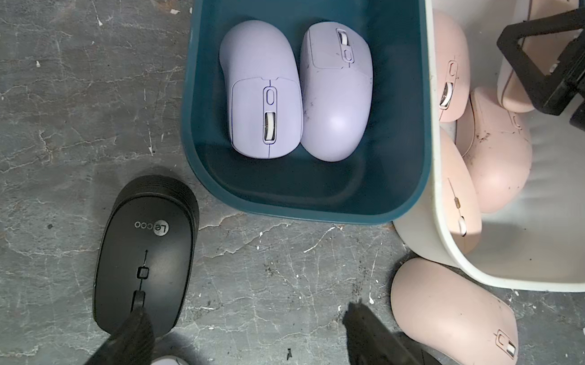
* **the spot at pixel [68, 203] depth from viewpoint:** 0.19 m.
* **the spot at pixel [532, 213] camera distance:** 0.31 m.
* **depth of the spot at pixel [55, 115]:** 0.19 m.
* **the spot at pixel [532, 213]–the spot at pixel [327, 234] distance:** 0.19 m.
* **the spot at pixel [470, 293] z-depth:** 0.25 m.
